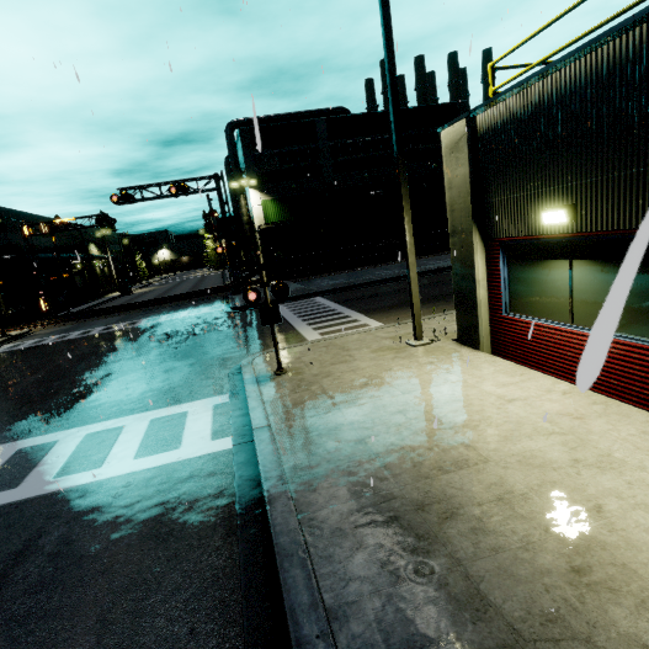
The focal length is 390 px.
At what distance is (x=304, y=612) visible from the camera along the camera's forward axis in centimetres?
327

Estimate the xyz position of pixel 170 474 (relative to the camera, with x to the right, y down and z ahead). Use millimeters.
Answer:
(-2531, 2461, 6222)

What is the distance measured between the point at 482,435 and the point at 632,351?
250cm

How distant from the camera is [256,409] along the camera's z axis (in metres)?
7.62

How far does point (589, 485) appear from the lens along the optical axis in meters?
4.42

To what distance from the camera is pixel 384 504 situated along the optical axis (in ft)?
14.8

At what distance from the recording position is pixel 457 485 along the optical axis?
4.68m

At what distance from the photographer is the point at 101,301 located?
48.8 meters

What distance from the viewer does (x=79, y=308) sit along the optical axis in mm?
42359

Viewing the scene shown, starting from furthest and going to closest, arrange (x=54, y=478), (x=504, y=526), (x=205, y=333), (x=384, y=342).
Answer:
(x=205, y=333) > (x=384, y=342) > (x=54, y=478) > (x=504, y=526)

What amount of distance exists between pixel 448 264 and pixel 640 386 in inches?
870

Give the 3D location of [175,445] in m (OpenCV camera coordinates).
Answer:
(-2.84, 2.29, 7.23)

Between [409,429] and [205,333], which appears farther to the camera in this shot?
[205,333]

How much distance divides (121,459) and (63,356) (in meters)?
13.6

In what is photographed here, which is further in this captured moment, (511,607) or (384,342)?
(384,342)

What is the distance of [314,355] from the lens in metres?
10.8

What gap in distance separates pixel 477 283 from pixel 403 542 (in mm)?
6245

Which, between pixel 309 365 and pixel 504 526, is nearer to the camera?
pixel 504 526

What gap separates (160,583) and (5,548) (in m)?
2.65

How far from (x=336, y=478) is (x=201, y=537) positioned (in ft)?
6.01

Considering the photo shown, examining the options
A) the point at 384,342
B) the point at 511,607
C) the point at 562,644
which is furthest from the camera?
the point at 384,342

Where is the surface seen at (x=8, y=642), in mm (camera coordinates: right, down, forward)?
(-3110, 3120, 3589)

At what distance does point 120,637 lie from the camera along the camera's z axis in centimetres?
353
